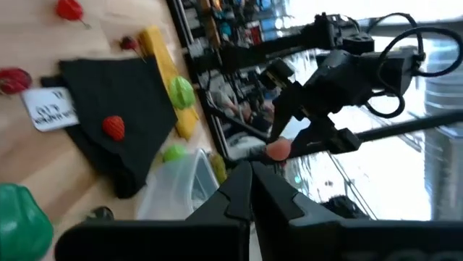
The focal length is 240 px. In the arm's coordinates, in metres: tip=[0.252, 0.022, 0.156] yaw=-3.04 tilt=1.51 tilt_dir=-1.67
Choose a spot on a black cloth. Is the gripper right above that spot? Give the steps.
Black cloth: at (116, 87)
Where the gripper would land: (11, 226)
Error right in the image ≈ -0.008 m, after correcting for the viewing angle (in raw pixels, the point is right of the landing spot)
Error up in the image ≈ 0.215 m
Image right, in the arm's axes = (cos(yaw), sin(yaw)) = (cos(-3.04), sin(-3.04)) = (-0.995, -0.101)
Image up, in the arm's axes = (-sin(yaw), cos(yaw)) = (0.101, -0.995)
Move = error right · image right + error up · image up = -0.008 · (-0.995, -0.101) + 0.215 · (0.101, -0.995) = (0.030, -0.213) m
Target = tip + move = (0.252, 0.022) + (0.030, -0.213) = (0.282, -0.191) m
Length of the move = √(0.030² + (-0.213)²) = 0.215 m
Lined up (within 0.02 m)? 0.215 ≥ 0.02, so no
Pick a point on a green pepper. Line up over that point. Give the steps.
Green pepper: at (26, 228)
Where the gripper would land: (11, 226)
Error right in the image ≈ 0.006 m
Error up in the image ≈ 0.003 m
Image right, in the arm's axes = (cos(yaw), sin(yaw)) = (cos(-3.04), sin(-3.04)) = (-0.995, -0.101)
Image up, in the arm's axes = (-sin(yaw), cos(yaw)) = (0.101, -0.995)
Move = error right · image right + error up · image up = 0.006 · (-0.995, -0.101) + 0.003 · (0.101, -0.995) = (-0.006, -0.004) m
Target = tip + move = (0.252, 0.022) + (-0.006, -0.004) = (0.246, 0.018) m
Length of the move = √((-0.006)² + (-0.004)²) = 0.007 m
Already lined up (within 0.02 m)? 0.007 < 0.02, so yes
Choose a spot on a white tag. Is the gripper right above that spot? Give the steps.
White tag: at (47, 101)
Where the gripper would land: (11, 226)
Error right in the image ≈ -0.038 m, after correcting for the viewing angle (in raw pixels, the point is right of the landing spot)
Error up in the image ≈ 0.110 m
Image right, in the arm's axes = (cos(yaw), sin(yaw)) = (cos(-3.04), sin(-3.04)) = (-0.995, -0.101)
Image up, in the arm's axes = (-sin(yaw), cos(yaw)) = (0.101, -0.995)
Move = error right · image right + error up · image up = -0.038 · (-0.995, -0.101) + 0.110 · (0.101, -0.995) = (0.049, -0.106) m
Target = tip + move = (0.252, 0.022) + (0.049, -0.106) = (0.301, -0.084) m
Length of the move = √(0.049² + (-0.106)²) = 0.117 m
Lined up (within 0.02 m)? 0.117 ≥ 0.02, so no
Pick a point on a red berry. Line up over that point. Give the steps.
Red berry: at (113, 122)
Where the gripper would land: (11, 226)
Error right in the image ≈ 0.016 m
Error up in the image ≈ 0.152 m
Image right, in the arm's axes = (cos(yaw), sin(yaw)) = (cos(-3.04), sin(-3.04)) = (-0.995, -0.101)
Image up, in the arm's axes = (-sin(yaw), cos(yaw)) = (0.101, -0.995)
Move = error right · image right + error up · image up = 0.016 · (-0.995, -0.101) + 0.152 · (0.101, -0.995) = (-0.001, -0.153) m
Target = tip + move = (0.252, 0.022) + (-0.001, -0.153) = (0.251, -0.131) m
Length of the move = √((-0.001)² + (-0.153)²) = 0.153 m
Already lined up (within 0.02 m)? 0.153 ≥ 0.02, so no
